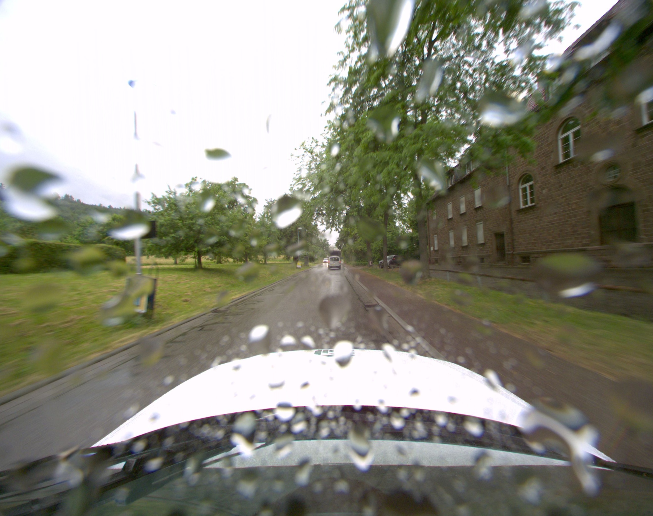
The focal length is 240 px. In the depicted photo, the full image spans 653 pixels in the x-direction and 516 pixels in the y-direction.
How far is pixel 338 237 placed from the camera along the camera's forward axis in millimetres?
56697

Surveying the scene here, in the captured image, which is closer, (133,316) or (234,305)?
(133,316)

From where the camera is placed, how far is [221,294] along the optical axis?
10728 millimetres

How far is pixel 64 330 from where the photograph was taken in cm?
507

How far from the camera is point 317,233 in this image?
46.2 metres

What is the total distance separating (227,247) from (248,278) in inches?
101

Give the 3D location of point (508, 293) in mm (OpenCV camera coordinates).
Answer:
(5004, 1035, 6877)

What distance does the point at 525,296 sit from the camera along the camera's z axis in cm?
618

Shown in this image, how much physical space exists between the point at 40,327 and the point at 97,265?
12685 millimetres

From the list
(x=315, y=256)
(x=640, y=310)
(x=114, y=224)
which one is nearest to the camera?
(x=640, y=310)

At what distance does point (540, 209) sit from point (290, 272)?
21.6 m

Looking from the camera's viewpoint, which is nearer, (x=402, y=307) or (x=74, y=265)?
(x=402, y=307)

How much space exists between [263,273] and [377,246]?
24.1 meters

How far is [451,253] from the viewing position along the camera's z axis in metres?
27.5

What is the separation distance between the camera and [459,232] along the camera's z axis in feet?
84.0

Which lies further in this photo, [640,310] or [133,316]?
[133,316]

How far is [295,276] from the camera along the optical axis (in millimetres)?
20692

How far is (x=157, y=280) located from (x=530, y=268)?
60.0ft

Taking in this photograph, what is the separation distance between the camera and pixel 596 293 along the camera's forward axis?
6.56 meters

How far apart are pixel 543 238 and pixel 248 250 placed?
22.7m

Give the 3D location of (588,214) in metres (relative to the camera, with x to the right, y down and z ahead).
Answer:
(13.25, -2.16, 12.59)

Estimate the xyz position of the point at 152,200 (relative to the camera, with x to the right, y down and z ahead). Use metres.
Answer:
(-10.10, -3.14, 13.81)

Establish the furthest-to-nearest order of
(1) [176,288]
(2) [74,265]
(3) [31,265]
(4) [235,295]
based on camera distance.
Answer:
(2) [74,265] → (3) [31,265] → (4) [235,295] → (1) [176,288]
